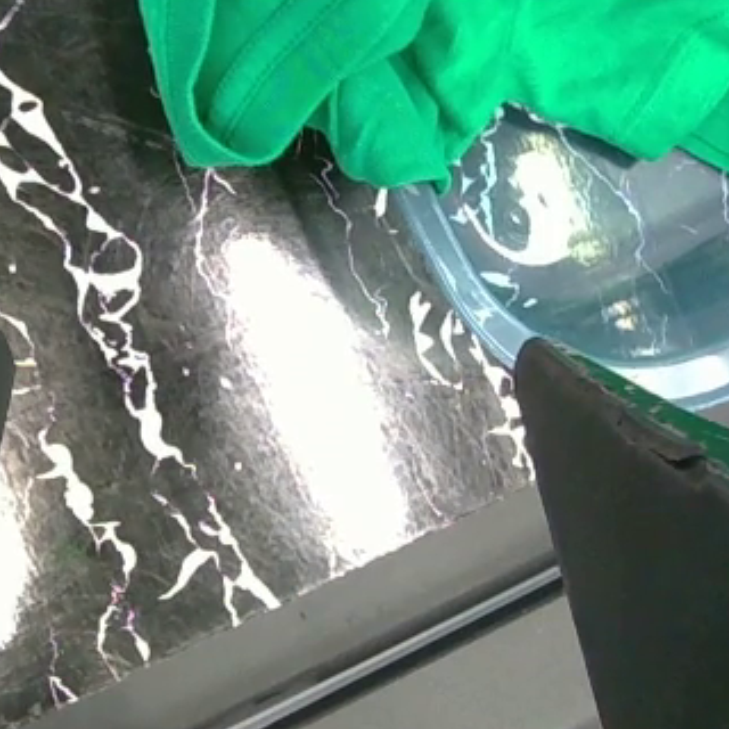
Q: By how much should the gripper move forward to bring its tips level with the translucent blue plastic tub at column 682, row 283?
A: About 138 millimetres.
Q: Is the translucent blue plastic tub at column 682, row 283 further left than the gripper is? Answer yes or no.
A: No.
